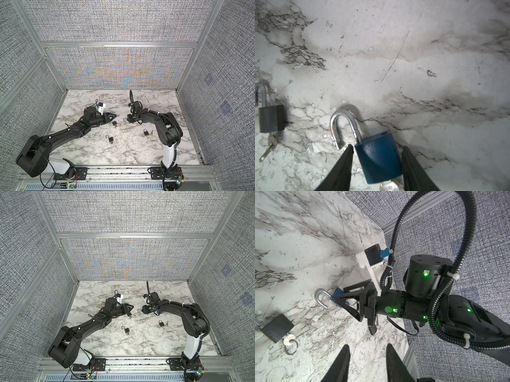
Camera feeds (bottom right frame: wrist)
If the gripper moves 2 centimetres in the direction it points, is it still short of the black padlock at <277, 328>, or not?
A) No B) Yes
B
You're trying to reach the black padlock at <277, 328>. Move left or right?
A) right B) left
B
